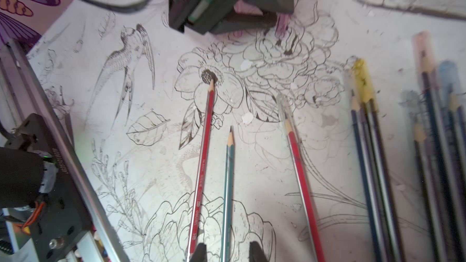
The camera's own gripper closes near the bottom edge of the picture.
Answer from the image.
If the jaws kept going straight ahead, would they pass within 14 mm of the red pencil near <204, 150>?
No
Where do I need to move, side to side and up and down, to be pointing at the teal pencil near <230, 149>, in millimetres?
2 mm right, 16 mm up
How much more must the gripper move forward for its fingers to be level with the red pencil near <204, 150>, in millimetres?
95 mm
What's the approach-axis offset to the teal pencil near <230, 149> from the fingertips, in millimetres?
91 mm
